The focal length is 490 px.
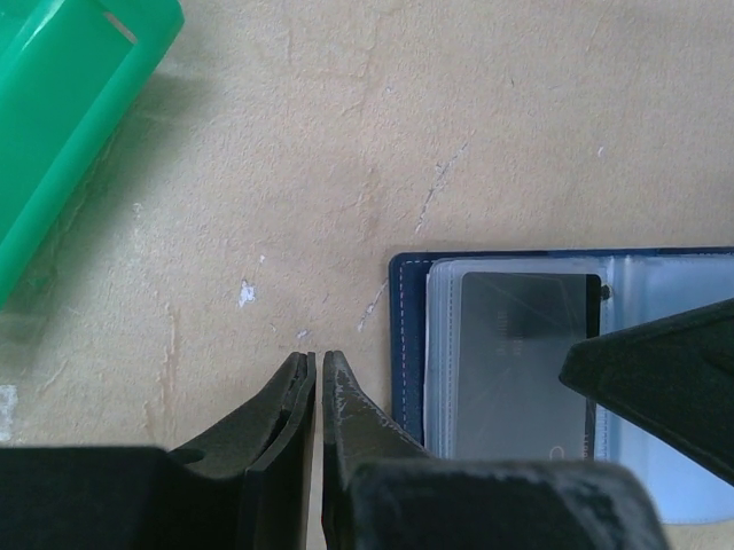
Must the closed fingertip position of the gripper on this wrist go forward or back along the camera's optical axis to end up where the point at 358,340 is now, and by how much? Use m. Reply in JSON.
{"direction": "forward", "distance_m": 0.021}

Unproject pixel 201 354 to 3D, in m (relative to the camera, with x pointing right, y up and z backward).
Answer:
(-0.054, -0.026, -0.157)

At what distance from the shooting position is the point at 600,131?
0.612ft

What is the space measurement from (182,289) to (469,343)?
0.095m

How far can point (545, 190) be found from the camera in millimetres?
182

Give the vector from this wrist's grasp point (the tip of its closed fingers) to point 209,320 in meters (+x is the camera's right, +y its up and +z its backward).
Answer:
(-0.037, 0.012, -0.010)

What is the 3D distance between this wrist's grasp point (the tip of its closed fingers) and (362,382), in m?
0.027

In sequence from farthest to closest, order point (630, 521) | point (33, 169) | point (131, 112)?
point (131, 112) > point (33, 169) > point (630, 521)

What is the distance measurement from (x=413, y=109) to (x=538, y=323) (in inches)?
3.34

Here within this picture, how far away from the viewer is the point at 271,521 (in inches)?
2.45

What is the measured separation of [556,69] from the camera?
0.183m

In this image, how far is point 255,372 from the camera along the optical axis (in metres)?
0.161

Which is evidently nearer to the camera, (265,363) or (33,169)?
(33,169)

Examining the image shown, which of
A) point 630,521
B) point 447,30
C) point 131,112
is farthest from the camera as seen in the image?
point 447,30

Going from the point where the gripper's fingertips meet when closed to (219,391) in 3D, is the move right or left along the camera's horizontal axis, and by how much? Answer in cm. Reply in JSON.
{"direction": "left", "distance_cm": 3.4}

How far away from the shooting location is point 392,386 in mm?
167

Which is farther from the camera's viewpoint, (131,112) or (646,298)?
(646,298)

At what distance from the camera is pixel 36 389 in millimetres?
147

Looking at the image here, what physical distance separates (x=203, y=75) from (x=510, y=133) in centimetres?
10.7

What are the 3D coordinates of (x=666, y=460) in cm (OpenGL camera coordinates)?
(10.8, -6.7, -18.0)

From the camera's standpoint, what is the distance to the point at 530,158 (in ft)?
0.593

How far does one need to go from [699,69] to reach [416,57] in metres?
0.114

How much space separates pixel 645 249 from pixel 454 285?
0.082 meters

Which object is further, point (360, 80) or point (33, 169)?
point (360, 80)

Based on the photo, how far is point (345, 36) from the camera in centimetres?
16.6

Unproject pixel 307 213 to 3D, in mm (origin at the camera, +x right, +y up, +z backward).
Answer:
(-20, 20, -164)

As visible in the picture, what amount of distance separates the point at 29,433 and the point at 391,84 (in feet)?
0.534
